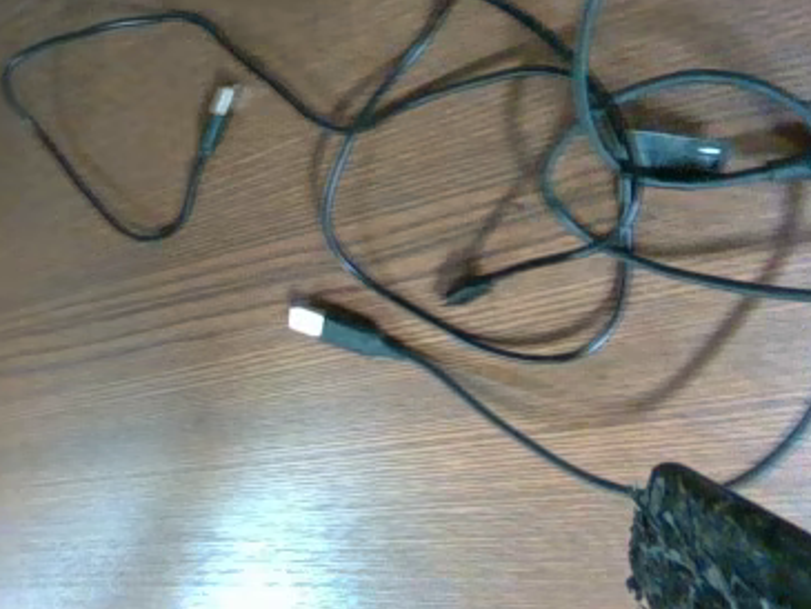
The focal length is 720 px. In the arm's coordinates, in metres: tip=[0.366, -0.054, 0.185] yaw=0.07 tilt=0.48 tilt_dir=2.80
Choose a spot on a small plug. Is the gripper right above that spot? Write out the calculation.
Small plug: at (332, 323)
Going straight down, the gripper lands at: (529, 211)
Error right in the picture ≈ -0.077 m
Error up in the picture ≈ -0.056 m
Picture right, in the arm's axes = (cos(yaw), sin(yaw)) = (cos(0.07), sin(0.07)) = (0.998, 0.070)
Picture up, in the arm's axes = (-sin(yaw), cos(yaw)) = (-0.070, 0.998)
Move = error right · picture right + error up · picture up = -0.077 · (0.998, 0.070) + (-0.056) · (-0.070, 0.998) = (-0.073, -0.061) m
New position = tip + move = (0.366, -0.054) + (-0.073, -0.061) = (0.293, -0.115) m
Distance to move = √((-0.073)² + (-0.061)²) = 0.095 m
Lined up (within 0.02 m)? 0.095 ≥ 0.02, so no
